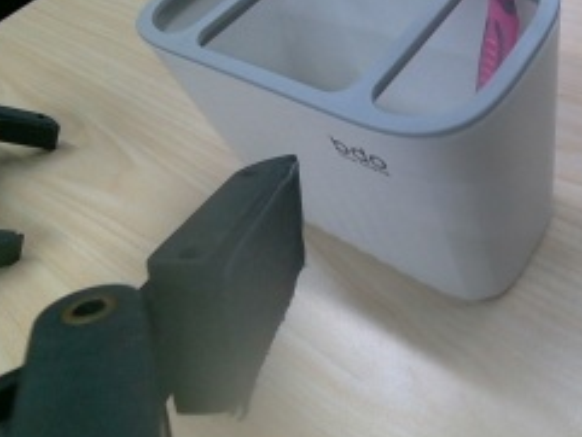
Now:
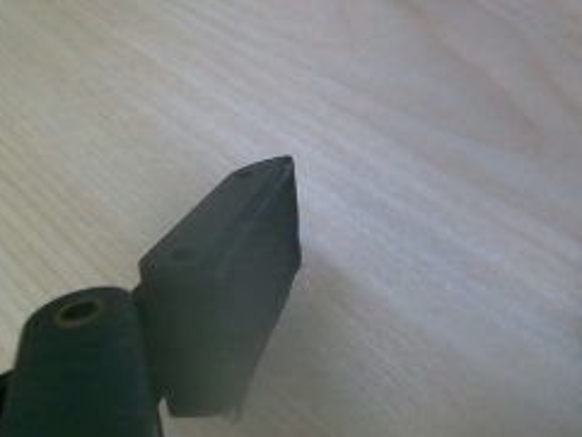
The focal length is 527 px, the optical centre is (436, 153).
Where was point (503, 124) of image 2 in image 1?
out of view
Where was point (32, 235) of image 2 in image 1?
out of view
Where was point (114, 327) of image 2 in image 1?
on the gripper
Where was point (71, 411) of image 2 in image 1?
on the gripper
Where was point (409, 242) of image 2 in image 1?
out of view
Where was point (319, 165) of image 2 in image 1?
out of view
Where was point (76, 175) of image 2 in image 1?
out of view
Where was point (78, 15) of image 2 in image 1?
out of view
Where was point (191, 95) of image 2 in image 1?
out of view
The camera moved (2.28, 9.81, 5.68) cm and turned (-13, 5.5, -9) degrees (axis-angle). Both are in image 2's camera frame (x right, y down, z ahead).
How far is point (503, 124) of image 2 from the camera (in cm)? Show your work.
Match in image 1: out of view, so can't triangulate
Estimated depth: about 13.1 cm
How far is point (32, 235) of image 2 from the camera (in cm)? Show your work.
Match in image 1: out of view, so can't triangulate
Estimated depth: about 11.7 cm
